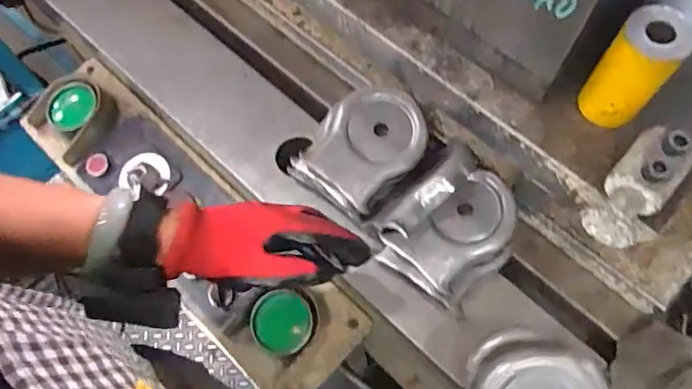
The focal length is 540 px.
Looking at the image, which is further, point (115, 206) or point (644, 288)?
point (644, 288)

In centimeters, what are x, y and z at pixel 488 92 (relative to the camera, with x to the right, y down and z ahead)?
(13.1, -9.4, 49.7)

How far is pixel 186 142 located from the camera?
0.68 m

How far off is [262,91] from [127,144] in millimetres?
198

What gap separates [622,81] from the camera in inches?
17.14

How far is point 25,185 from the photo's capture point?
1.266 feet

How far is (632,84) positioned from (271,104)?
38.7cm

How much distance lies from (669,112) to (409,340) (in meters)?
0.32

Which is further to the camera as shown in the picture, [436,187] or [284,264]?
[436,187]

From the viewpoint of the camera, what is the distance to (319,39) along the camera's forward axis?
635mm

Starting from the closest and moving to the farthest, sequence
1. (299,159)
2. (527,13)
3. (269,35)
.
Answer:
(527,13) → (299,159) → (269,35)

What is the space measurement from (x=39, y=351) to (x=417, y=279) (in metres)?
0.36

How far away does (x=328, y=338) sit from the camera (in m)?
0.61

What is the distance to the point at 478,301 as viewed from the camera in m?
0.56

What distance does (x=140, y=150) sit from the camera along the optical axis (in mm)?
697

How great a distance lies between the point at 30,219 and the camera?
0.38 meters

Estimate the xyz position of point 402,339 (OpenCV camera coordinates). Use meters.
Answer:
(0.059, 0.151, 0.563)

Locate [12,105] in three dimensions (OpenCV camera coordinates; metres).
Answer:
(-0.583, -0.155, 0.924)

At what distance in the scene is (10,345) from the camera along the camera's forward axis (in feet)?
0.73

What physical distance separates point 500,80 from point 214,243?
0.972 ft

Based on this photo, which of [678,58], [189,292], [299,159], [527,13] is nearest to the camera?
[678,58]

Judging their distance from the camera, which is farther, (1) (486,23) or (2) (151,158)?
(2) (151,158)

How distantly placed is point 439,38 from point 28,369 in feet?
1.44
